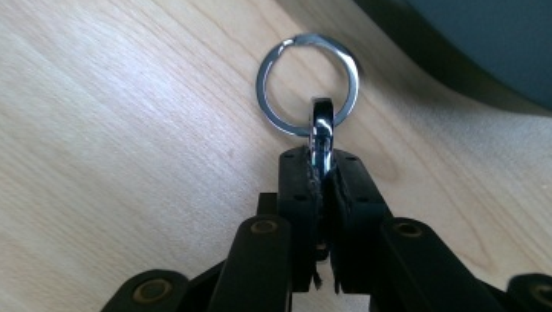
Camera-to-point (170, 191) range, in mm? 114
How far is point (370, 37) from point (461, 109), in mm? 37
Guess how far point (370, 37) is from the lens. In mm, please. 100
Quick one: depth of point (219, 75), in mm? 105
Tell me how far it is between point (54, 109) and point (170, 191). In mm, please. 45
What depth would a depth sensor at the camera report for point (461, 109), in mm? 103
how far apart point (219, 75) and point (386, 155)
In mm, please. 59
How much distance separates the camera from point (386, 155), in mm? 108
